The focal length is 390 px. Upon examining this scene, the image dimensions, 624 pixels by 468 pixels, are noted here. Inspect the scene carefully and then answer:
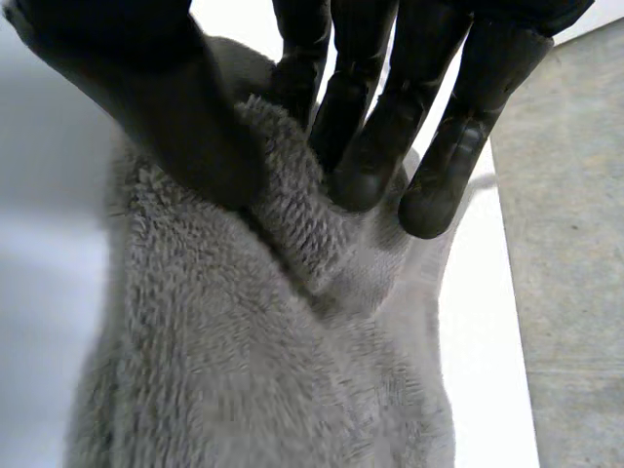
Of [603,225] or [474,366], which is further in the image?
[603,225]

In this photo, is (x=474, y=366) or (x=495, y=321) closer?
(x=474, y=366)

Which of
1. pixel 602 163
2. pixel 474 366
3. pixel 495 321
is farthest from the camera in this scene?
pixel 602 163

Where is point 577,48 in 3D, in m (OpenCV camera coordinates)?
(0.492, -0.334, 0.695)

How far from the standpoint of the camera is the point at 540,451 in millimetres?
516

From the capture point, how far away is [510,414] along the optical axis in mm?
460

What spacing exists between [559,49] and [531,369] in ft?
1.924

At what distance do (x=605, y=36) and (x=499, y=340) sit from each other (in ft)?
1.923

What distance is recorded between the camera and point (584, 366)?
522mm

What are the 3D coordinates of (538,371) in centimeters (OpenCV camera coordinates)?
(33.4, 20.5, 55.2)

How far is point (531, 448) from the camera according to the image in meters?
0.499

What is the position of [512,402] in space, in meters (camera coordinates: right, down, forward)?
(0.254, 0.213, 0.474)

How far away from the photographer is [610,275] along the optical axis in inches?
21.28

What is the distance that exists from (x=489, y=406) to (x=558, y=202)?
1.238ft

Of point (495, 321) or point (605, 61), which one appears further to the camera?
point (605, 61)

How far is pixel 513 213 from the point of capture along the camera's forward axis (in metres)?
0.657

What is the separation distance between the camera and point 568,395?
1.711 ft

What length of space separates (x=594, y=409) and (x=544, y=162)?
0.387m

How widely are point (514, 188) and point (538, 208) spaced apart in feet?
0.183

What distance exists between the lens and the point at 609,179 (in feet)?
1.921

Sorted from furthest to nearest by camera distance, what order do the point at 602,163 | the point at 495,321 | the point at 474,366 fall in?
the point at 602,163 → the point at 495,321 → the point at 474,366

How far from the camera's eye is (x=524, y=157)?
683mm

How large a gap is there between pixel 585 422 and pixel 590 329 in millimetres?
123
